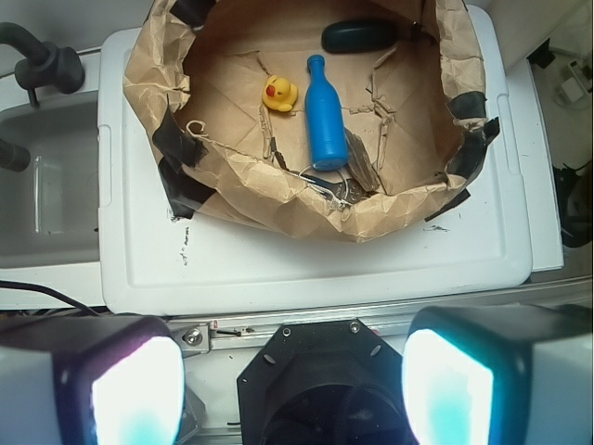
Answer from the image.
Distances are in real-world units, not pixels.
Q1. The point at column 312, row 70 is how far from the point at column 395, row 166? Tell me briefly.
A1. Roughly 13.0 cm in a straight line.

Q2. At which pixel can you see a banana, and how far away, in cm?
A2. I don't see the banana anywhere in the frame.

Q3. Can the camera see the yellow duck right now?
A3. Yes

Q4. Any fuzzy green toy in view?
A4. No

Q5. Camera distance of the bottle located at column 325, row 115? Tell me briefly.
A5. 29.1 cm from the camera.

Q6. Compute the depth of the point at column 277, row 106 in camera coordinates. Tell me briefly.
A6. Looks like 31.0 cm.

